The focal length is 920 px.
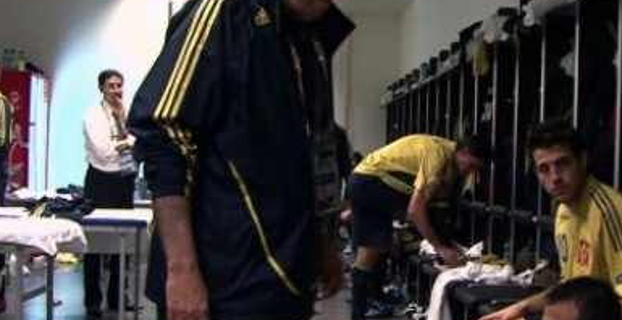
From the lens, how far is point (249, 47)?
61.8 inches

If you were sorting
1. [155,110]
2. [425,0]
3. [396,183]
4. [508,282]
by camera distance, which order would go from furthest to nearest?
1. [425,0]
2. [396,183]
3. [508,282]
4. [155,110]

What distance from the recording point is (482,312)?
327cm

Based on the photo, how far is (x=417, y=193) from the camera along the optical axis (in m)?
4.69

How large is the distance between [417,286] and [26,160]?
16.4 feet

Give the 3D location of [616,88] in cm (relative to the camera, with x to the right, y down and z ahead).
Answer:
(113, -27, 335)

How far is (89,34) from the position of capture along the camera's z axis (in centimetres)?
997

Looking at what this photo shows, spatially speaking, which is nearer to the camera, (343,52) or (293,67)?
(293,67)

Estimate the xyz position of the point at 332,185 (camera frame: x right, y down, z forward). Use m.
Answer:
(0.04, 0.05, 1.70)

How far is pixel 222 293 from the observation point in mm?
1534

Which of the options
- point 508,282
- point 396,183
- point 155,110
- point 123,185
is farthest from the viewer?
point 123,185

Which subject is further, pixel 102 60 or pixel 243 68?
pixel 102 60

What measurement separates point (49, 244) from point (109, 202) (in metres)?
1.84

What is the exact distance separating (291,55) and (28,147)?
8285mm

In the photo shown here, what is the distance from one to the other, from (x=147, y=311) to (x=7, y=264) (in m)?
1.17

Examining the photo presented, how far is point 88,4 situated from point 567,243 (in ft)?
26.5

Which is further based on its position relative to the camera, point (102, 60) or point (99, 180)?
point (102, 60)

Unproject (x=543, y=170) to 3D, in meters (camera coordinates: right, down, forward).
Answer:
(0.71, 0.03, 2.78)

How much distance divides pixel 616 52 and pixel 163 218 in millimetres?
2416

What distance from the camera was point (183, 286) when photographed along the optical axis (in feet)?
4.92

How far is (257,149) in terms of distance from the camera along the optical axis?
5.11ft

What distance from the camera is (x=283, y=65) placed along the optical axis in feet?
5.26

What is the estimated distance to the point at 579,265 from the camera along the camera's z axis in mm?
2698
